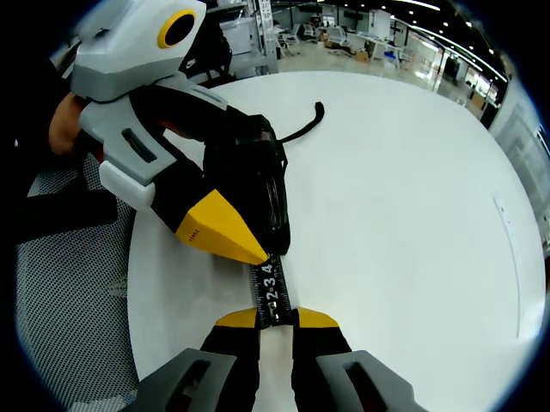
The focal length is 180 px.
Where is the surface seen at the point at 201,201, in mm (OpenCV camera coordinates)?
(-40, -9, 90)

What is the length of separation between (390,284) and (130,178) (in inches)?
7.77

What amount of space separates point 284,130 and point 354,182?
118 millimetres

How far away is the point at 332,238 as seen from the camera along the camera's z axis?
0.493ft

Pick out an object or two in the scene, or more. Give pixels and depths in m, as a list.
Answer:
- case (250, 190): 0.104 m

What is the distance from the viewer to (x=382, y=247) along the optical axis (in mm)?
142

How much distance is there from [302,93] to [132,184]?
317 millimetres

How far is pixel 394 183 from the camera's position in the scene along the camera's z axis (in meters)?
0.170

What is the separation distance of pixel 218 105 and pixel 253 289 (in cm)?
15.9

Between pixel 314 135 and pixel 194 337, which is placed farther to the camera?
pixel 314 135

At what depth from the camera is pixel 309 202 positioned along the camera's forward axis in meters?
0.167

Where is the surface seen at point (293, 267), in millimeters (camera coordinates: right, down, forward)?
(13, 39, 143)

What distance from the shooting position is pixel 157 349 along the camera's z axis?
0.366 feet

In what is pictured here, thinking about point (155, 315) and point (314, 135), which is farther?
point (314, 135)

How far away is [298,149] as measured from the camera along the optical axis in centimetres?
19.9

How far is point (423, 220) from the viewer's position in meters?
0.148

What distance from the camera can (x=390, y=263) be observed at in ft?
0.441

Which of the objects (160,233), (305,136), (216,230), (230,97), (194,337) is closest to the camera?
(216,230)
